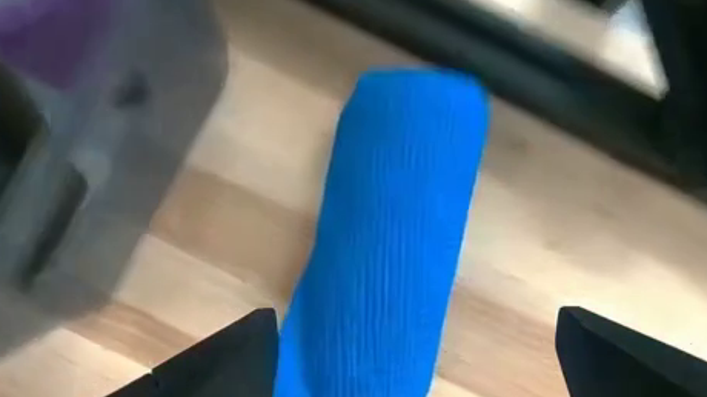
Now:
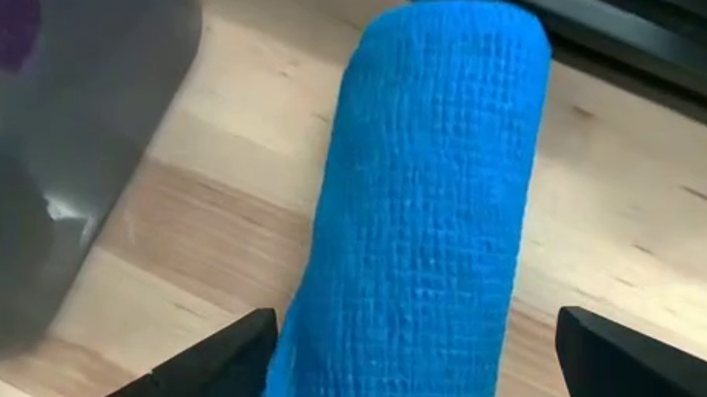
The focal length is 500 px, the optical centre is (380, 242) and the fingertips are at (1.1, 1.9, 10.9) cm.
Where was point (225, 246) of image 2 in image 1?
[246, 237]
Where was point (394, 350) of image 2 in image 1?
[369, 317]
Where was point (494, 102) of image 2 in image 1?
[448, 152]
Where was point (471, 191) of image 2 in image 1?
[429, 214]
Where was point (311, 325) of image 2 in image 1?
[313, 298]
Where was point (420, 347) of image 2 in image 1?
[388, 315]
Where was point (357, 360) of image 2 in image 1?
[344, 322]
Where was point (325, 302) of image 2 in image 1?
[323, 282]
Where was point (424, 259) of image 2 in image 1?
[394, 258]
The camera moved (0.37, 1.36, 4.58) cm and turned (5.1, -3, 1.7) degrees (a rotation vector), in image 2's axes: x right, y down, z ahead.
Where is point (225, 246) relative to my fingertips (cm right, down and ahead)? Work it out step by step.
Same point in image 1: (246, 237)
Lens distortion: small
Corrected for the turn = (246, 237) rotated by (-5.1, 3, -1.7) degrees = (274, 285)
Disparity in x = 274 − 225 = 49 px
Pixels from centre = 274 − 380 = -106 px
Depth = (focal length × move right − pixels from centre × move ahead) / disparity = (500 × 0.37 − (-106) × 4.58) / 49 = (185 − (-485.48)) / 49 = 670.48 / 49 = 13.7 cm
Right of the camera = (x − centre x) × depth / focal length = (225 − 380) × 13.7 / 500 = -4.2 cm
Down from the camera = (y − centre y) × depth / focal length = (246 − 242) × 13.7 / 500 = 0.1 cm
Offset = (right, down, depth) − fingertips = (-4.2, 0.1, 13.7) − (1.1, 1.9, 10.9) = (-5.3, -1.8, 2.8) cm
If I closed now, would that point be between the fingertips? no
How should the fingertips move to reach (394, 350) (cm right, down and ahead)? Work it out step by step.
Same point in image 1: (369, 317)
Lens distortion: small
Corrected for the turn = (369, 317) rotated by (-5.1, 3, -1.7) degrees = (398, 363)
Disparity in y = 363 − 350 = 13 px
Pixels from centre = 363 − 242 = 121 px
Depth = (focal length × move down − pixels from centre × move ahead) / disparity = (500 × 1.36 − 121 × 4.58) / 13 = (680 − 554.18) / 13 = 125.82 / 13 = 9.7 cm
Right of the camera = (x − centre x) × depth / focal length = (394 − 380) × 9.7 / 500 = 0.3 cm
Down from the camera = (y − centre y) × depth / focal length = (350 − 242) × 9.7 / 500 = 2.1 cm
Offset = (right, down, depth) − fingertips = (0.3, 2.1, 9.7) − (1.1, 1.9, 10.9) = (-0.8, 0.2, -1.2) cm
If I closed now, would that point be between the fingertips? yes
